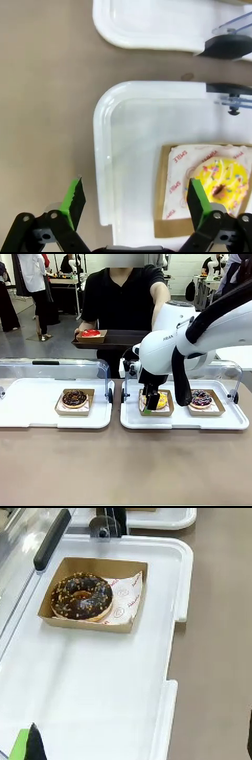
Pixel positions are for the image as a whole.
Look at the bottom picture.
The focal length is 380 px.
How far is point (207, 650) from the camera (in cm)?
51.1
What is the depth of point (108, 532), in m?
0.634
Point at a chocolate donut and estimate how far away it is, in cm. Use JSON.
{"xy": [81, 596], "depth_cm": 56.1}
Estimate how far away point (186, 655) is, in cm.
50.9
